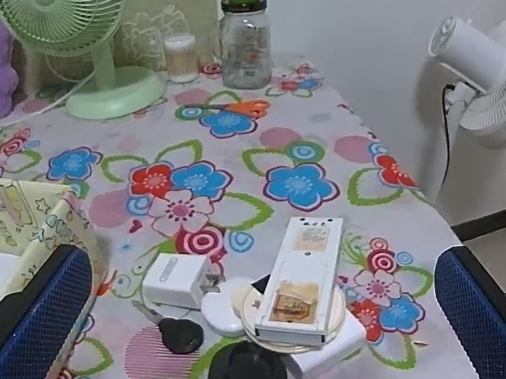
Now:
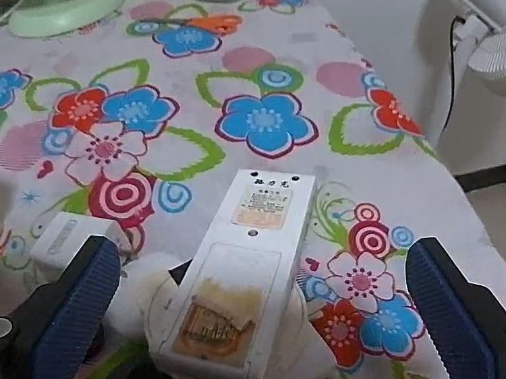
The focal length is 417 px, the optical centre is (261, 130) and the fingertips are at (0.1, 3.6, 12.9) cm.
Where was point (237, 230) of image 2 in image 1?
[296, 253]
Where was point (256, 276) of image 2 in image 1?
[313, 277]
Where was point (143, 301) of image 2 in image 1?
[236, 304]
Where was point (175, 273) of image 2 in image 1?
[257, 284]
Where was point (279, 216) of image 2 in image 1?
[323, 243]
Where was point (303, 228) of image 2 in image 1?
[338, 253]
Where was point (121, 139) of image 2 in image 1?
[192, 202]
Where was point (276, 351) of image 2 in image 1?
[330, 320]
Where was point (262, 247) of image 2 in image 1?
[314, 262]
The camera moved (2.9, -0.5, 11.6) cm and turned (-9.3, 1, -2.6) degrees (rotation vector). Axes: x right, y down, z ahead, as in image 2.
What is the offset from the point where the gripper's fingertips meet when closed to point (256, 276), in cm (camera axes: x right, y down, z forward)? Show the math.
Same point in image 1: (313, 277)
Lens distortion: small
With the camera's turn undone = (313, 277) rotated by (9.3, -1, 2.6) degrees = (299, 206)
Shift in y = 206 - 276 = -70 px
Pixels from centre = 206 - 130 = 76 px
Depth = (focal length * move down - pixels from centre * move ahead) / shift = (417 * (-0.5) - 76 * 11.6) / (-70) = (-208.5 - 881.6) / (-70) = -1090.1 / (-70) = 15.6 cm
Right of the camera: about -0.2 cm
Down from the camera: about 5.7 cm
Offset = (right, down, depth) - fingertips = (-0.2, 5.7, 15.6) - (0.1, 3.6, 12.9) = (-0.3, 2.1, 2.7) cm
Between the fingers? no
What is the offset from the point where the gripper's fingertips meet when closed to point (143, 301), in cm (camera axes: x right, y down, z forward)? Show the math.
Same point in image 1: (236, 304)
Lens distortion: too large to triangulate
Estimated depth: about 19.0 cm
Right of the camera: about -5.9 cm
Down from the camera: about 8.5 cm
Offset = (right, down, depth) - fingertips = (-5.9, 8.5, 19.0) - (0.1, 3.6, 12.9) = (-6.0, 4.9, 6.1) cm
Between the fingers? no
